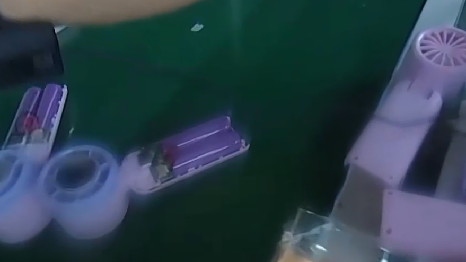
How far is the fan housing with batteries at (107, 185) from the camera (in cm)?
28.2
